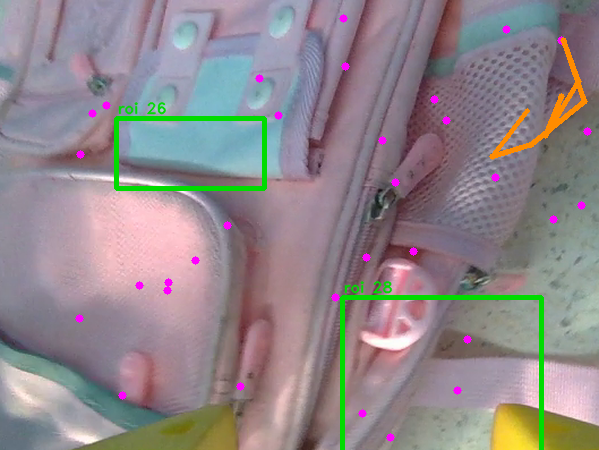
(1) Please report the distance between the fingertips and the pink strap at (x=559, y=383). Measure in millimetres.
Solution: About 132 millimetres.
